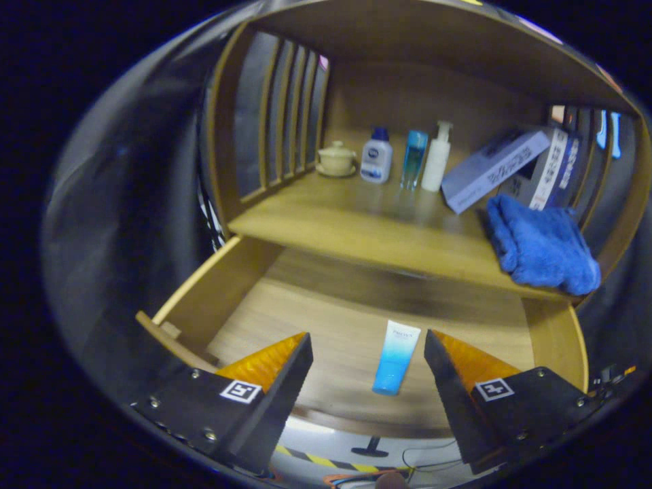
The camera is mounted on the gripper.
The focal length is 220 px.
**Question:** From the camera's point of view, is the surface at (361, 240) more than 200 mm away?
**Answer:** yep

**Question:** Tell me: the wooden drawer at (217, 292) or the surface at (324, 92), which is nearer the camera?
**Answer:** the wooden drawer at (217, 292)

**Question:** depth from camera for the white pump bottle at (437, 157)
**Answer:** 388 mm

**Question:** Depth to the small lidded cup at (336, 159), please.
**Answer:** 430 mm

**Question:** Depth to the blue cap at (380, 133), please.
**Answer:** 381 mm

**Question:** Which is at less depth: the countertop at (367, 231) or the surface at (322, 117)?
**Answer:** the countertop at (367, 231)

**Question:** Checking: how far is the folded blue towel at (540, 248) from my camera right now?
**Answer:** 167 mm

